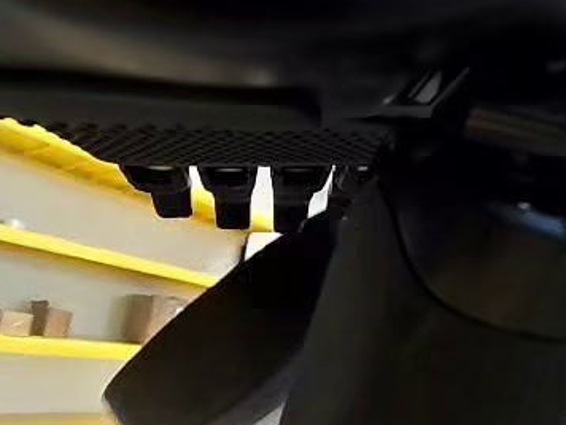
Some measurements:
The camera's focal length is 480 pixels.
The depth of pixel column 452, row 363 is 68 mm.
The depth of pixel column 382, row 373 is 74 mm.
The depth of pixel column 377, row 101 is 65 mm.
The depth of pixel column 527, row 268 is 64 mm.
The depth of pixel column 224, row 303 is 163 mm.
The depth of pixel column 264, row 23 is 57 mm.
